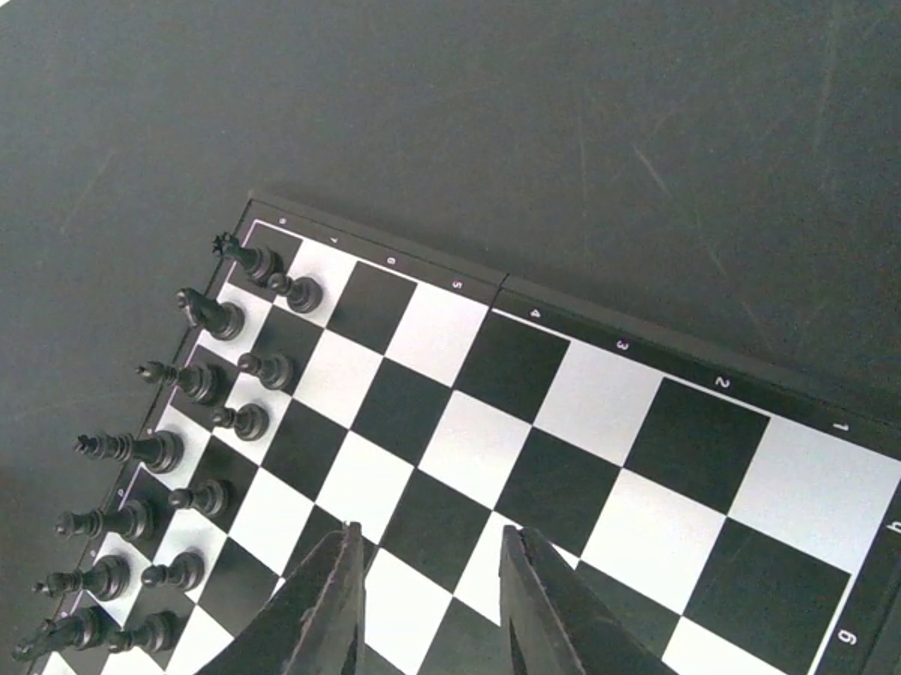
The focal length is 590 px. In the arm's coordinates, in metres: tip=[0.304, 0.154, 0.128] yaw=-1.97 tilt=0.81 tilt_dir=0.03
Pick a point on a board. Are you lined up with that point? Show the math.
Board: at (466, 401)
Going straight down, the gripper lands at: (560, 539)
Error right in the picture ≈ -0.031 m
Error up in the picture ≈ 0.047 m
Picture right, in the arm's axes = (cos(yaw), sin(yaw)) = (cos(-1.97), sin(-1.97)) = (-0.389, -0.921)
Picture up, in the arm's axes = (-sin(yaw), cos(yaw)) = (0.921, -0.389)
Move = error right · picture right + error up · picture up = -0.031 · (-0.389, -0.921) + 0.047 · (0.921, -0.389) = (0.055, 0.010) m
Goal = tip + move = (0.304, 0.154) + (0.055, 0.010) = (0.359, 0.164) m
Distance to move = √(0.055² + 0.010²) = 0.056 m
Lined up (within 0.02 m)? 0.056 ≥ 0.02, so no
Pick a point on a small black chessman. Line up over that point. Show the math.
Small black chessman: at (87, 629)
Going straight down, the gripper lands at: (560, 539)
Error right in the picture ≈ -0.208 m
Error up in the picture ≈ -0.041 m
Picture right, in the arm's axes = (cos(yaw), sin(yaw)) = (cos(-1.97), sin(-1.97)) = (-0.389, -0.921)
Picture up, in the arm's axes = (-sin(yaw), cos(yaw)) = (0.921, -0.389)
Move = error right · picture right + error up · picture up = -0.208 · (-0.389, -0.921) + (-0.041) · (0.921, -0.389) = (0.043, 0.208) m
Goal = tip + move = (0.304, 0.154) + (0.043, 0.208) = (0.347, 0.362) m
Distance to move = √(0.043² + 0.208²) = 0.212 m
Lined up before the move (within 0.02 m)? 0.212 ≥ 0.02, so no
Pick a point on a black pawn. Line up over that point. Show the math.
Black pawn: at (302, 291)
Going straight down, the gripper lands at: (560, 539)
Error right in the picture ≈ -0.096 m
Error up in the picture ≈ 0.095 m
Picture right, in the arm's axes = (cos(yaw), sin(yaw)) = (cos(-1.97), sin(-1.97)) = (-0.389, -0.921)
Picture up, in the arm's axes = (-sin(yaw), cos(yaw)) = (0.921, -0.389)
Move = error right · picture right + error up · picture up = -0.096 · (-0.389, -0.921) + 0.095 · (0.921, -0.389) = (0.125, 0.051) m
Goal = tip + move = (0.304, 0.154) + (0.125, 0.051) = (0.429, 0.205) m
Distance to move = √(0.125² + 0.051²) = 0.135 m
Lined up before the move (within 0.02 m)? 0.135 ≥ 0.02, so no
